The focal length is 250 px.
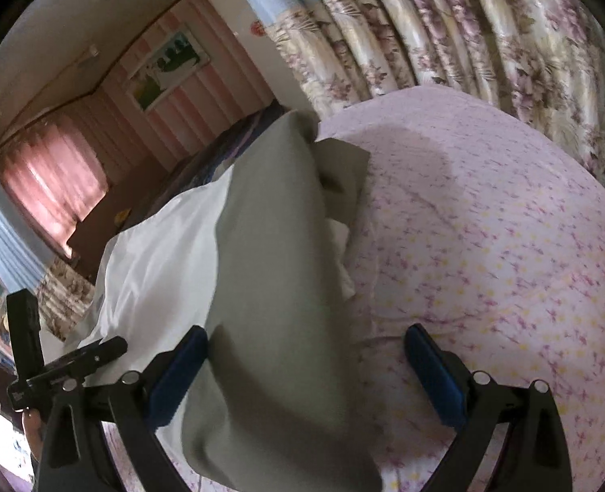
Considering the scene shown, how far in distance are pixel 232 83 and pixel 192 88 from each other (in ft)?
1.851

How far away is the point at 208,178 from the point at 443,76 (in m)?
1.396

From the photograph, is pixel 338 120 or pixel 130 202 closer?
pixel 338 120

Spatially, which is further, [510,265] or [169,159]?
[169,159]

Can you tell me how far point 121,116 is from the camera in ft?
8.699

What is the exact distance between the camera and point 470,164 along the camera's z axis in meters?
0.169

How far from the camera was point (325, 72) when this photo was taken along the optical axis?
0.389m

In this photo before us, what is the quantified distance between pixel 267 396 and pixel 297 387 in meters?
0.014

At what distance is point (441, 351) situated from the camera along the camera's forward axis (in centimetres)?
8.0

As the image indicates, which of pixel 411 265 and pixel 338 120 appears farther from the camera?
pixel 338 120

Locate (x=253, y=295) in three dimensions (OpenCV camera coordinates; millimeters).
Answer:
(-22, 23, 111)

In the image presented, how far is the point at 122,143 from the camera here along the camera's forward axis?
2729 millimetres

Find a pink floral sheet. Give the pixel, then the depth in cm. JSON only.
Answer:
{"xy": [485, 239], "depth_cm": 12.0}

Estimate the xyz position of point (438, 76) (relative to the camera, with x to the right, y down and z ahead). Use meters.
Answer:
(0.271, -0.345, 0.358)

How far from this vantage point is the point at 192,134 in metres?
3.027

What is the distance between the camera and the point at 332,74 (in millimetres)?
389

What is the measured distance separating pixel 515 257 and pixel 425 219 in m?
0.070

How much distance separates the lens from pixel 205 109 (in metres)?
2.796
